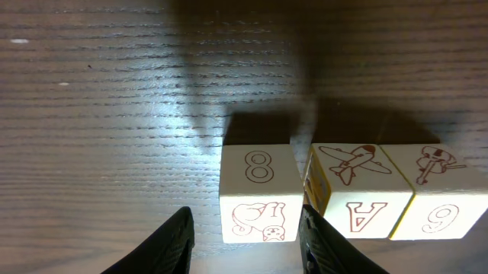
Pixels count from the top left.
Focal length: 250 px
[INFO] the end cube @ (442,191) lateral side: right
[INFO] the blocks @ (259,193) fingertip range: 19 millimetres
